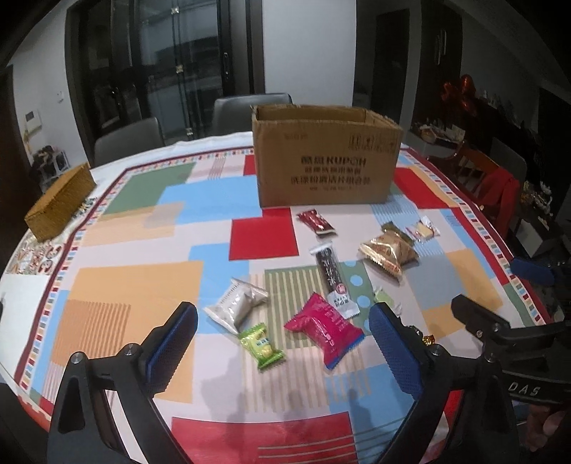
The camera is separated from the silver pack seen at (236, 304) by 21.5 cm.
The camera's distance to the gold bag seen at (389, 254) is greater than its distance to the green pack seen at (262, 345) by 5.5 cm.
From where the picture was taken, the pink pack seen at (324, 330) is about 19.1 cm away.
